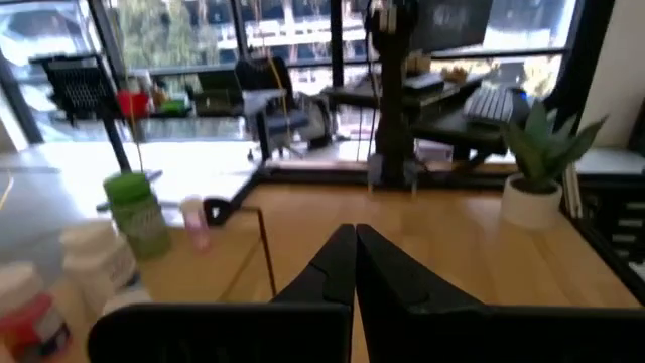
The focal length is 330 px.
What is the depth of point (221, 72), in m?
2.207
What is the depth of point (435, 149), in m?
0.925
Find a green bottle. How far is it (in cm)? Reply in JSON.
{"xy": [135, 207], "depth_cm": 35.6}
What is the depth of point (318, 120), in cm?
307.6
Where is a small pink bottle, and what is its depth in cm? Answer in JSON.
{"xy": [191, 206], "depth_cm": 36.7}
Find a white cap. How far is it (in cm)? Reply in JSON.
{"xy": [21, 281], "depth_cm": 24.7}
